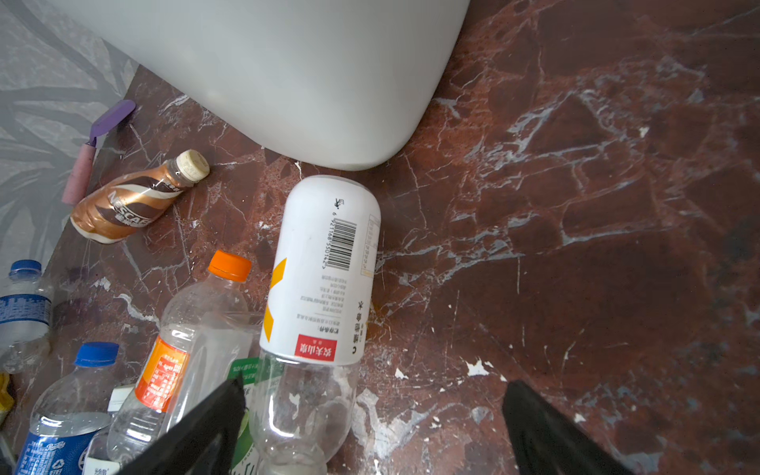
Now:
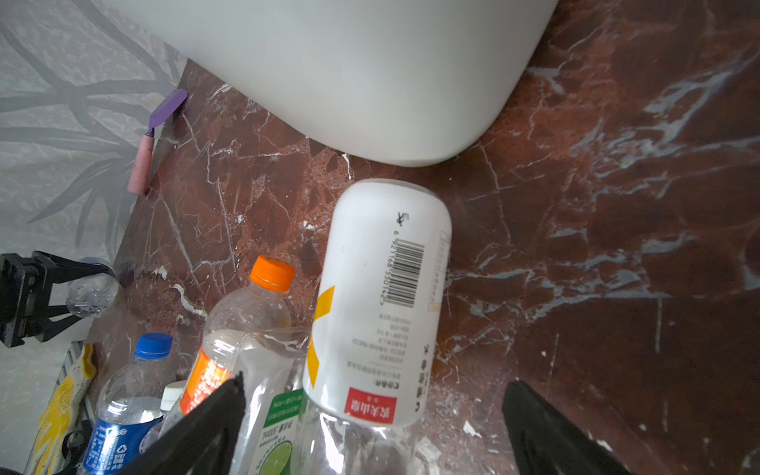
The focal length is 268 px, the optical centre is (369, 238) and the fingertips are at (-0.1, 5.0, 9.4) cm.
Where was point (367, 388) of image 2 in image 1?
[313, 334]
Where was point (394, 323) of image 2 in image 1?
[334, 282]
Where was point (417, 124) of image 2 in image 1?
[351, 133]
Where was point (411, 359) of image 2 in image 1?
[348, 311]
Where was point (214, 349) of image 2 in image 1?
[172, 334]
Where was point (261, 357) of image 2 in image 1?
[221, 332]
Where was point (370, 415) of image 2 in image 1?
[315, 354]
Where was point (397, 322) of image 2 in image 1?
[336, 282]
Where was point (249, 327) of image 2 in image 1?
[209, 311]
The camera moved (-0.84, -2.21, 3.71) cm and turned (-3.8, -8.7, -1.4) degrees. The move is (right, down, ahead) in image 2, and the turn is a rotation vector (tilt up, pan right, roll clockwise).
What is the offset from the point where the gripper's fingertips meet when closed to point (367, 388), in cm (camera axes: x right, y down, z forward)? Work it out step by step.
Match in image 1: (313, 334)
Lens distortion: small
Corrected for the turn = (313, 334) rotated by (3.8, 8.7, 1.4) degrees = (353, 312)
Parallax in y = 312 − 388 = -76 px
Pixels from centre = 312 − 238 = 74 px
Depth = (focal length × move down − pixels from centre × move ahead) / parallax = (268 × (-2.21) − 74 × 3.71) / (-76) = (-592.28 − 274.54) / (-76) = -866.82 / (-76) = 11.4 cm
Right of the camera ≈ -0.1 cm
Down from the camera ≈ 6.0 cm
Offset = (right, down, depth) − fingertips = (-0.1, 6.0, 11.4) − (-0.1, 5.0, 9.4) = (0.0, 1.0, 2.0) cm
Would the fingertips close on that exact spot? maybe
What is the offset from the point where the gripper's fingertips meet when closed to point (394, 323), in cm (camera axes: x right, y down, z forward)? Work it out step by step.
Match in image 1: (334, 282)
Lens distortion: small
Corrected for the turn = (334, 282) rotated by (3.8, 8.7, 1.4) degrees = (374, 263)
Parallax in y = 263 − 323 = -60 px
Pixels from centre = 263 − 238 = 25 px
Depth = (focal length × move down − pixels from centre × move ahead) / parallax = (268 × (-2.21) − 25 × 3.71) / (-60) = (-592.28 − 92.75) / (-60) = -685.03 / (-60) = 11.4 cm
Right of the camera ≈ 1.1 cm
Down from the camera ≈ 3.3 cm
Offset = (right, down, depth) − fingertips = (1.1, 3.3, 11.4) − (-0.1, 5.0, 9.4) = (1.2, -1.7, 2.0) cm
Would the fingertips close on that exact spot? no
